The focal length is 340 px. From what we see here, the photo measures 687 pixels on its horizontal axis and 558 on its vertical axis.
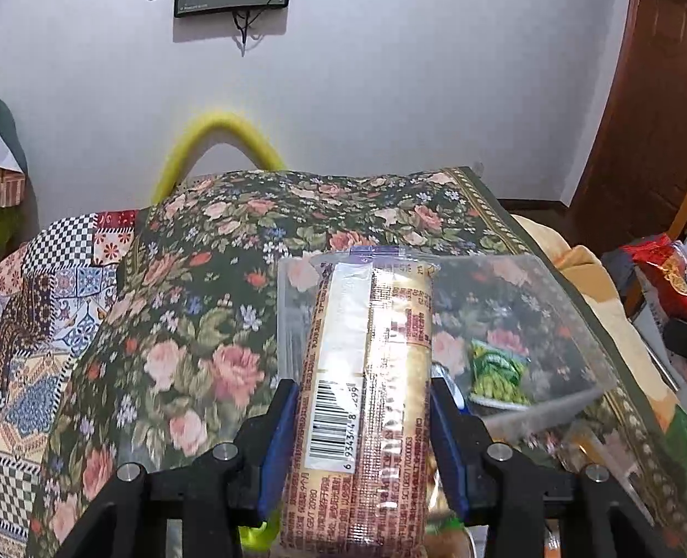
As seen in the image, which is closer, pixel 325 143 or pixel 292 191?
pixel 292 191

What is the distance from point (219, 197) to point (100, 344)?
29.6 centimetres

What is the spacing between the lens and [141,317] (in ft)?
1.013

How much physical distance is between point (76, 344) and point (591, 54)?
256.9 centimetres

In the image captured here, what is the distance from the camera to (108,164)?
41.55 inches

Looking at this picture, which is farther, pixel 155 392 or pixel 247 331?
pixel 247 331

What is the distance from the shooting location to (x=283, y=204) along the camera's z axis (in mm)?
489

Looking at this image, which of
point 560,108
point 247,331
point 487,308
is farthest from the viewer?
point 560,108

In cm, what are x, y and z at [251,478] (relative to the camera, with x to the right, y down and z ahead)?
(-2.3, 4.8, 7.0)

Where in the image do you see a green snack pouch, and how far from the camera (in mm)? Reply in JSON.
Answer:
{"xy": [499, 375], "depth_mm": 252}

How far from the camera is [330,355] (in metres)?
0.123

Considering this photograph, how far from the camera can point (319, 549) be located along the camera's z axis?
0.253 feet

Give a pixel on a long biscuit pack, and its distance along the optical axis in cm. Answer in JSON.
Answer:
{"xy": [363, 413], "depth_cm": 10.5}

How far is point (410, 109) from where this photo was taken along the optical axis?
133.5 cm

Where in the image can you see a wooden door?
(677, 83)

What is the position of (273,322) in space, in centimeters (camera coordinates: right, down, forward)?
(-6.7, 4.1, 31.7)

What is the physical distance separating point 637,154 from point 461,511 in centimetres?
219.7

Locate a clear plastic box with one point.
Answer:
[528, 319]

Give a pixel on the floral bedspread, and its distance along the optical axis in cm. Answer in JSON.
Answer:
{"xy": [187, 342], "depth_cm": 28.1}

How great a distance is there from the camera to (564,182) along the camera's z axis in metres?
1.896

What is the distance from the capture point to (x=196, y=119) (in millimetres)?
1096

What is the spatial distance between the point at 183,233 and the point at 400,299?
0.405m
